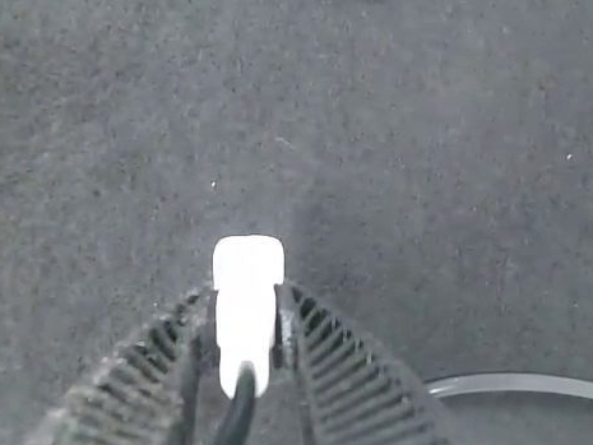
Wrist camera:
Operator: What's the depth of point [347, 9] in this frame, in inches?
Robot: 6.8 in
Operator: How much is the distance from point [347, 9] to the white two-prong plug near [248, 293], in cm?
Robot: 9.7 cm
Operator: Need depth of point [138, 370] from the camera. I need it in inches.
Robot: 3.9 in
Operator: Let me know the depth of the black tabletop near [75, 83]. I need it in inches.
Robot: 6.4 in
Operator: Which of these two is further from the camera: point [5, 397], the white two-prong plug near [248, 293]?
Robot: Point [5, 397]
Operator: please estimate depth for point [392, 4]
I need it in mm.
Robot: 176 mm
